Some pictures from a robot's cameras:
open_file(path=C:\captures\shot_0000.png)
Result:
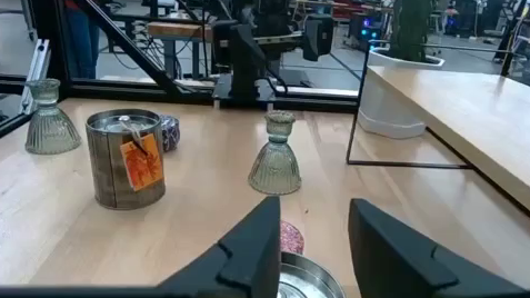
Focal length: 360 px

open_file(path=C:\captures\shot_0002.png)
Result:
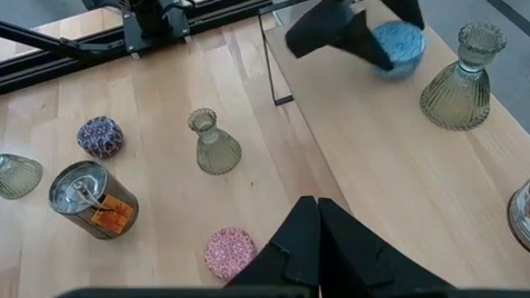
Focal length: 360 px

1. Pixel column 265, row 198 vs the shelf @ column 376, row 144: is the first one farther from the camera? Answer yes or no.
yes
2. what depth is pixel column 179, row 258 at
48.0cm
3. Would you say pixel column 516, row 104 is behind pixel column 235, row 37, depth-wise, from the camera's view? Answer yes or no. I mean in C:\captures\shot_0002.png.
yes
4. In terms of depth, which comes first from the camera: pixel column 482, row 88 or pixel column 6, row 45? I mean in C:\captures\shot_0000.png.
pixel column 482, row 88
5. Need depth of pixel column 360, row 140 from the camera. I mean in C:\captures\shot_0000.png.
61.3cm
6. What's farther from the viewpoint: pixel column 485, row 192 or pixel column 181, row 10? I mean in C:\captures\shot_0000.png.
pixel column 181, row 10
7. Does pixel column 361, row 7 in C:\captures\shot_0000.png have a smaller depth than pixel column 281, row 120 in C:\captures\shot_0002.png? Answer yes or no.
no
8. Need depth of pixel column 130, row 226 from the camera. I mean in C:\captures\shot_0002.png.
51.6cm
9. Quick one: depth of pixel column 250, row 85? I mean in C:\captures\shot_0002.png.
63.2cm
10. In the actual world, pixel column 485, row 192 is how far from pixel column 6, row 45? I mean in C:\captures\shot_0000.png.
436.5cm
